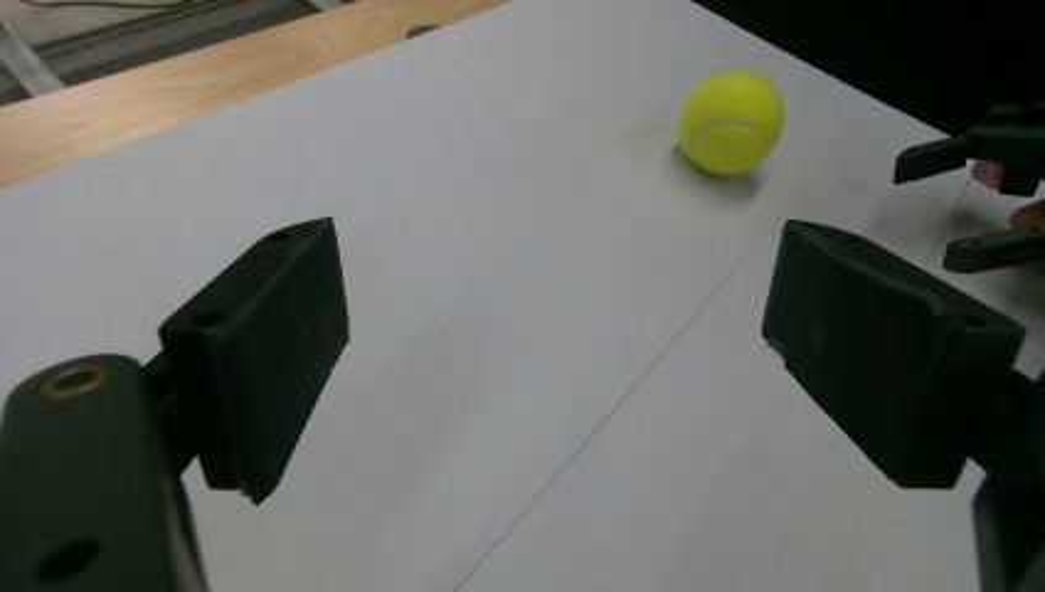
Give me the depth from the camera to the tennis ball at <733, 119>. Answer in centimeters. 33.3 centimeters
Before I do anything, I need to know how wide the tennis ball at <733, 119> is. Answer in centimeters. 6.4 centimeters
